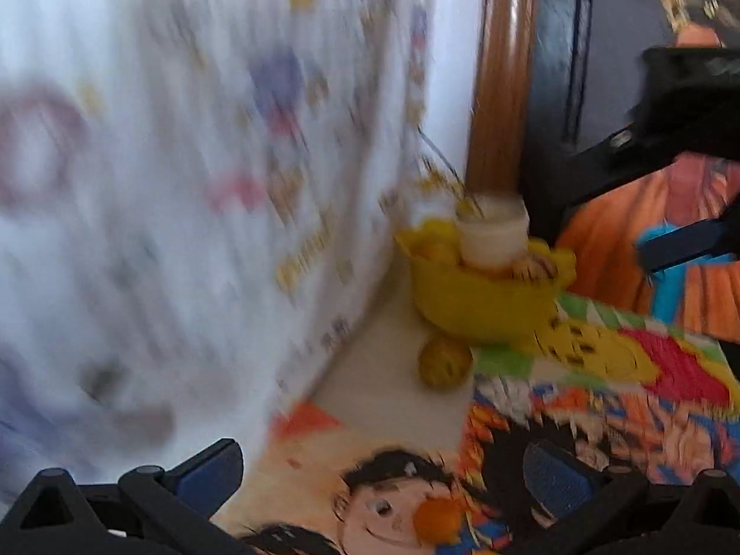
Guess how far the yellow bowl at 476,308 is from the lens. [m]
around 0.447 metres
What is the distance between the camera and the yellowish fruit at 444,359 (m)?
around 0.396 metres
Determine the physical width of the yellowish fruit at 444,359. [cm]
around 4.9 centimetres
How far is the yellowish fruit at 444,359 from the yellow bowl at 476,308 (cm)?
around 8.2 centimetres
